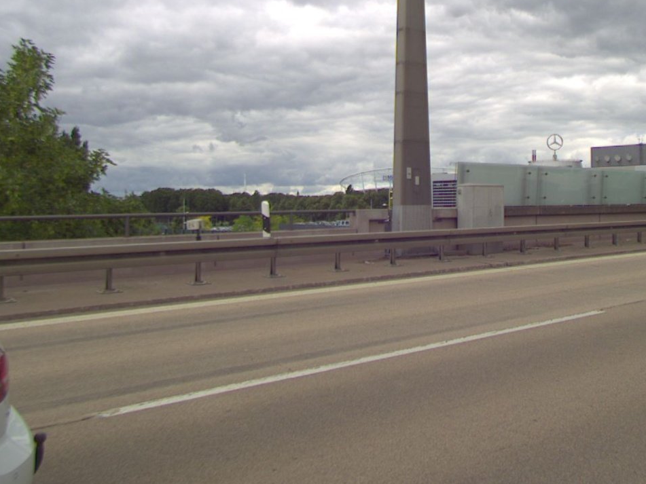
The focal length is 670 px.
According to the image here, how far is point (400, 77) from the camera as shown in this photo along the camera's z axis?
13.9 meters

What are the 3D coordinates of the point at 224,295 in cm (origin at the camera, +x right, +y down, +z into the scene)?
(-134, 70, 956)

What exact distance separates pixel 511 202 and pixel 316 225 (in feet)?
19.4

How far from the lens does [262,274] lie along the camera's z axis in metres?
11.1

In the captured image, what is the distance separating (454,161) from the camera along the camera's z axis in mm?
15283

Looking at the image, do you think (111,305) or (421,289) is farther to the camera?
(421,289)

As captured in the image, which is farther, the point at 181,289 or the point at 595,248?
the point at 595,248

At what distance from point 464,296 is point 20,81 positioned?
24.3ft

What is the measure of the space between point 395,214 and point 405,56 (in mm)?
3197

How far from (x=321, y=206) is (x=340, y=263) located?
1.33 meters

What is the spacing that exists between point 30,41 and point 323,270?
641 cm

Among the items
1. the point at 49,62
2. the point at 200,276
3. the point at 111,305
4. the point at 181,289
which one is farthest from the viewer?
the point at 49,62

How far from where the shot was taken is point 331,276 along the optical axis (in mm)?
10928

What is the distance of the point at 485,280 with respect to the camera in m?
10.9

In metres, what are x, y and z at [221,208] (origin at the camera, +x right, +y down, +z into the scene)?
(-1.70, -0.56, 11.69)

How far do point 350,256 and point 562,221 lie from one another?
7211mm

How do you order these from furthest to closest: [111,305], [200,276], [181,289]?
[200,276] > [181,289] > [111,305]

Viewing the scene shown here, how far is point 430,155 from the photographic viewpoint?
564 inches

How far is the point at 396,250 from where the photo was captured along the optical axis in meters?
12.8

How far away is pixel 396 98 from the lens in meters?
14.0

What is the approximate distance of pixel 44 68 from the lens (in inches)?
488

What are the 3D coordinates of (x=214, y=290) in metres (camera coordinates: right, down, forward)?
(-1.49, 0.64, 9.70)

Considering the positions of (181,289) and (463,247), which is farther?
(463,247)
